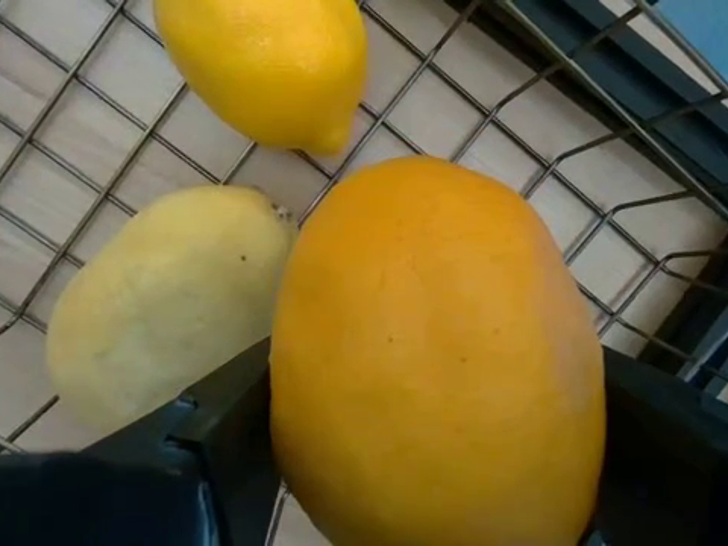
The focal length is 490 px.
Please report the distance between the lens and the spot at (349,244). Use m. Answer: Looks like 0.077 m.
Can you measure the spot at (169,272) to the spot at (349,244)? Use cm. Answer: Just about 5.9 cm.
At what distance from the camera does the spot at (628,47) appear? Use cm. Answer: It's roughly 15.0 cm from the lens.
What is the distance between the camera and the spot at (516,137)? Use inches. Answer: 6.7 in or so.
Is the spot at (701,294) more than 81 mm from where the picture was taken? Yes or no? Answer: yes
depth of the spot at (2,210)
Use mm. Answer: Around 160 mm.
